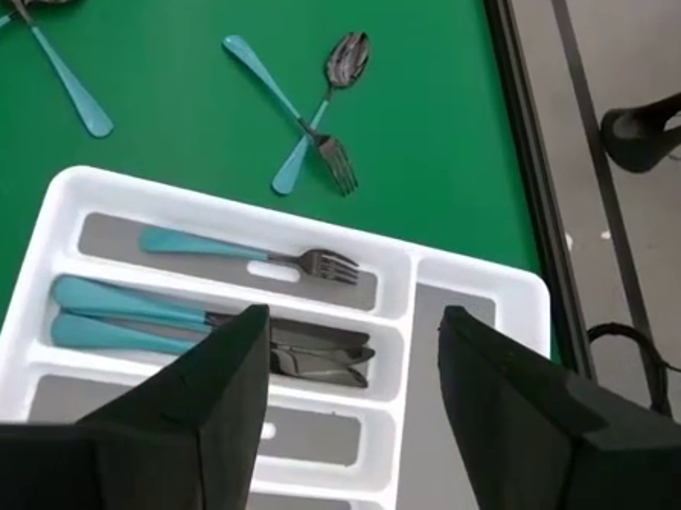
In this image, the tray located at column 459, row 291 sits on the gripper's right.
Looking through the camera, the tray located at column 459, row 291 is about 16.7 inches away.
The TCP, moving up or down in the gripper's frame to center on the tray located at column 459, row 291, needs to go 5.4 inches down.
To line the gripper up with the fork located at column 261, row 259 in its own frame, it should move 1.8 inches left and 3.6 inches down.
